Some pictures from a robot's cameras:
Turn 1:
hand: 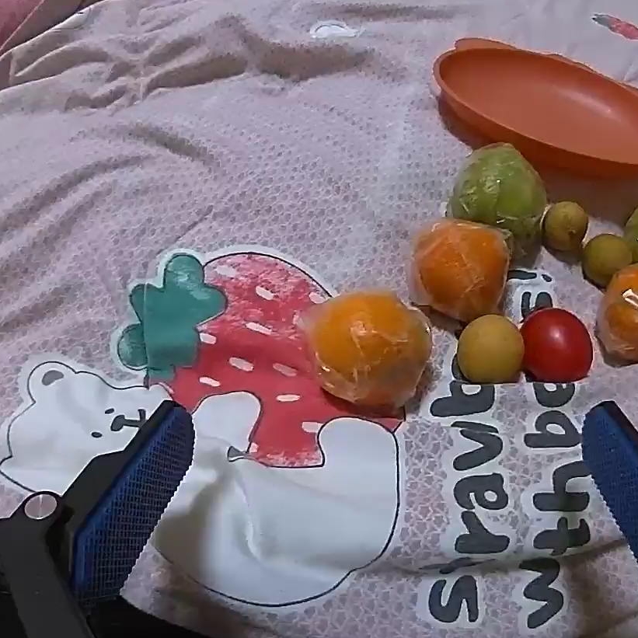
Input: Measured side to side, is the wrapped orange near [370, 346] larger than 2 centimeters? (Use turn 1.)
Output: Yes
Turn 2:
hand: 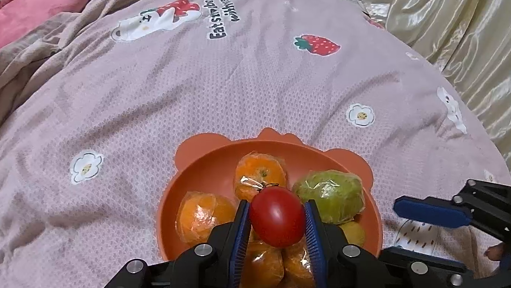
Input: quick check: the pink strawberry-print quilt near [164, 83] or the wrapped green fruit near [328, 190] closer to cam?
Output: The wrapped green fruit
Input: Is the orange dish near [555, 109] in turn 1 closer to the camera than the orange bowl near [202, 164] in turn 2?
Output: No
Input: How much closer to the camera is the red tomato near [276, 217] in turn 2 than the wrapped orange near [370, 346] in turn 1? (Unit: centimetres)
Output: 4.4 centimeters
